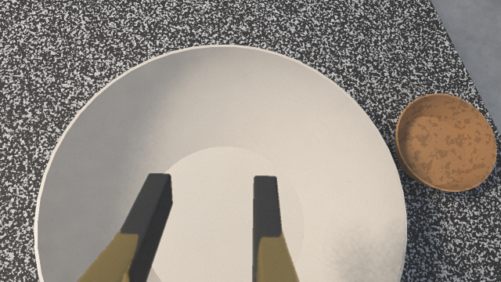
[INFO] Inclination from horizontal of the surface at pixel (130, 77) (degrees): 84
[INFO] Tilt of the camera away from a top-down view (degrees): 18
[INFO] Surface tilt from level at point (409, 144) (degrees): 0
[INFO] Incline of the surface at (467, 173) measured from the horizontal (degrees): 67
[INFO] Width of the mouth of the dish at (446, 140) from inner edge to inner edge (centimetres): 5.9
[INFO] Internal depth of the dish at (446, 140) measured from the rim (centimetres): 1.9
